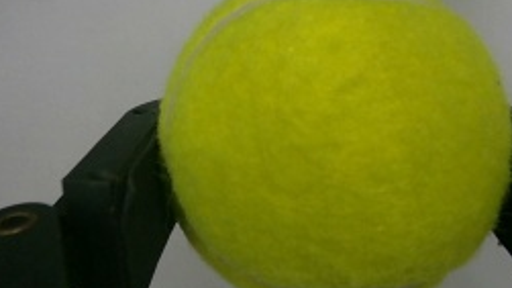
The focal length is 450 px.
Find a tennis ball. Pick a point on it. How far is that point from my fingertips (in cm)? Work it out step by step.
Where the fingertips would meet: pixel (321, 127), depth ≈ 11.2 cm
Tennis ball: pixel (337, 125), depth ≈ 6.2 cm
Forward = object depth − fingertip depth = 6.2 − 11.2 = -5.0 cm
Right of the fingertips ≈ -0.2 cm
Down from the fingertips ≈ -0.3 cm
Distance = √(forward² + right² + down²) = √((-5.0)² + (-0.2)² + (-0.3)²) = 5.0 cm
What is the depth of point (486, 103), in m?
0.07
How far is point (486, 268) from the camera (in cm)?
15.6
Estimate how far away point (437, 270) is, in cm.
6.6
